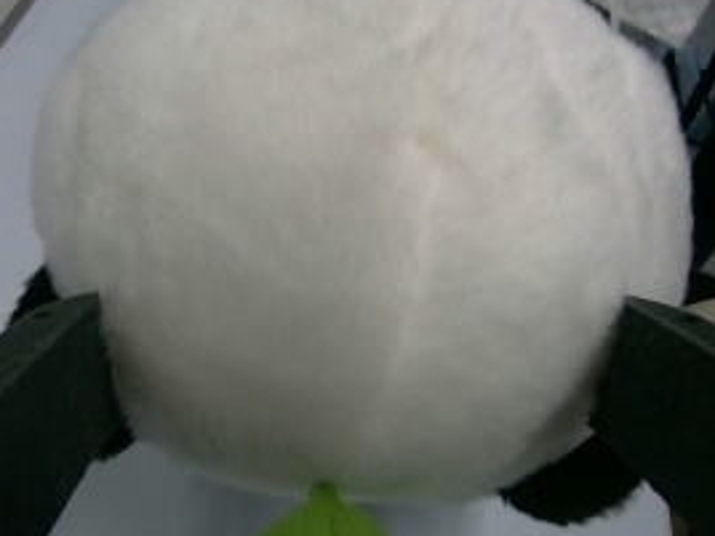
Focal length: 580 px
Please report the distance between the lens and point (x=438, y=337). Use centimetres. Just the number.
8.6
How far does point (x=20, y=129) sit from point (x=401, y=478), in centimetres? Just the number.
20.7
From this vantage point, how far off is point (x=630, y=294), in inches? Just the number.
3.9
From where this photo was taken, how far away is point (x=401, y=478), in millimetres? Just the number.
99
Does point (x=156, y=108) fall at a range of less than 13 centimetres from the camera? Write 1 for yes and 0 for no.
1
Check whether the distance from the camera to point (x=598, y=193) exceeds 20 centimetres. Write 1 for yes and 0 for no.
0
